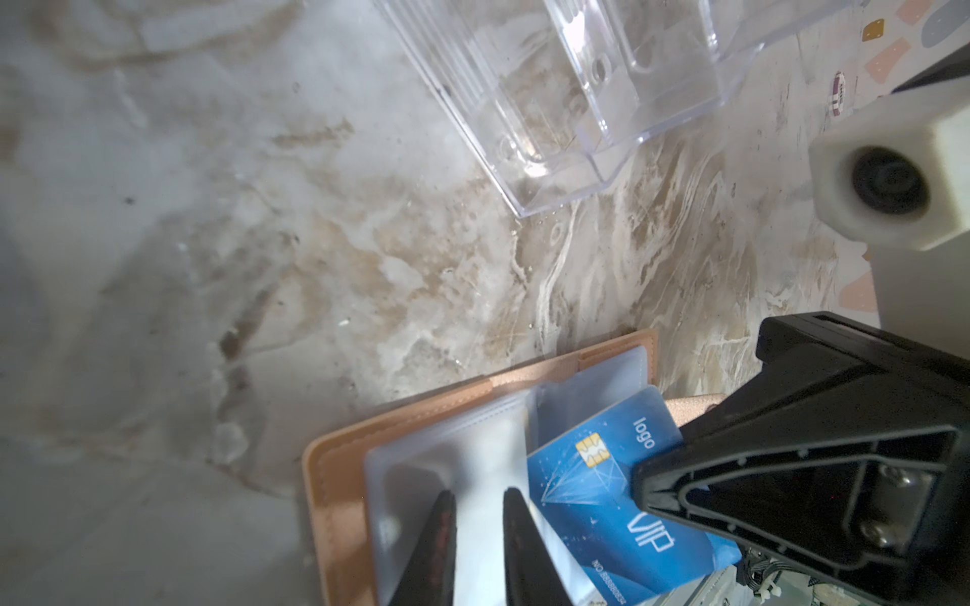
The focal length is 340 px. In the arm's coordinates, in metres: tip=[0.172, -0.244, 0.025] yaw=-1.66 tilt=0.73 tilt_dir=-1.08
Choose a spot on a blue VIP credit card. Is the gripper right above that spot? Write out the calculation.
Blue VIP credit card: pixel (638, 554)
Where the gripper would land: (444, 487)
Gap right in the picture ≈ 0.068 m
Gap up in the picture ≈ -0.036 m
Picture right, in the arm's axes = (cos(yaw), sin(yaw)) = (cos(-1.66), sin(-1.66)) = (-0.089, -0.996)
Picture up, in the arm's axes = (-sin(yaw), cos(yaw)) = (0.996, -0.089)
Move = gap right * picture right + gap up * picture up = 0.068 * (-0.089, -0.996) + (-0.036) * (0.996, -0.089) = (-0.042, -0.065) m
Goal = tip + move = (0.172, -0.244) + (-0.042, -0.065) = (0.130, -0.309) m
Length of the move = sqrt((-0.042)^2 + (-0.065)^2) = 0.077 m
Lined up (within 0.02 m)? 0.077 >= 0.02, so no
